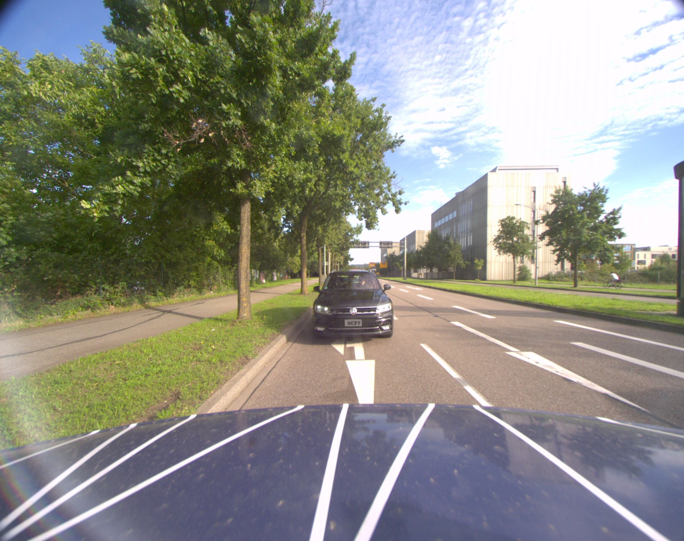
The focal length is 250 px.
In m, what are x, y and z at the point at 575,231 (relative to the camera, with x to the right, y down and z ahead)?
(23.75, -3.92, 25.44)

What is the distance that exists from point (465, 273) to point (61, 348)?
7107 cm

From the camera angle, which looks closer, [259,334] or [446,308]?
[259,334]

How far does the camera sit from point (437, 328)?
24.2 ft

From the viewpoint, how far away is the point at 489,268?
2146 inches

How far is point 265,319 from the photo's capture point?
28.0 ft

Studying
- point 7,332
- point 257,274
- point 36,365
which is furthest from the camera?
point 257,274

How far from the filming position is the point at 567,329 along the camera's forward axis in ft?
22.7

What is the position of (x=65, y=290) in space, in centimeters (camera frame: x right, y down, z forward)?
(-777, 56, 729)

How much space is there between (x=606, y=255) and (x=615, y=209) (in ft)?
17.8

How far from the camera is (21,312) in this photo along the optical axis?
6374mm

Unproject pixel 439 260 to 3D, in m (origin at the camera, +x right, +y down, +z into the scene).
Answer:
(24.30, -2.42, 62.55)

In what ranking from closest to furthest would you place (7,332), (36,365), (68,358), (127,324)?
(36,365)
(68,358)
(7,332)
(127,324)

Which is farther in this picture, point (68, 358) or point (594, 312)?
point (594, 312)

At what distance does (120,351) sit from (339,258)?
61.6 metres

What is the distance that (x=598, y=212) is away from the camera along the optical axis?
24.3 meters

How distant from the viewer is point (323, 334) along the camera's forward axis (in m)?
5.12

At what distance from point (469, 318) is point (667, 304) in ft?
25.1

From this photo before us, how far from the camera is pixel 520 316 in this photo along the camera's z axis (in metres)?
9.04

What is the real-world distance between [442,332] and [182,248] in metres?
12.3

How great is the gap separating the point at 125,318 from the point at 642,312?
16955 millimetres

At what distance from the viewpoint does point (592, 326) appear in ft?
24.0

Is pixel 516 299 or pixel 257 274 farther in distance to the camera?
pixel 257 274
